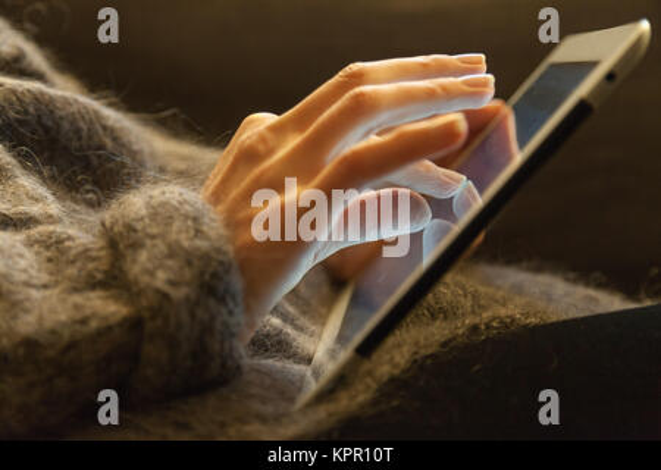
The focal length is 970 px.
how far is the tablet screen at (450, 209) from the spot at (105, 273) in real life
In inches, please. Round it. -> Approximately 6 in
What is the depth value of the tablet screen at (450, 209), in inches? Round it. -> Approximately 18 in
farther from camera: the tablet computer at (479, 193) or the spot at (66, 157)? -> The spot at (66, 157)
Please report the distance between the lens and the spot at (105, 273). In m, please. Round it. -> Approximately 0.42 m
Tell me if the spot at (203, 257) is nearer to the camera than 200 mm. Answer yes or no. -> No
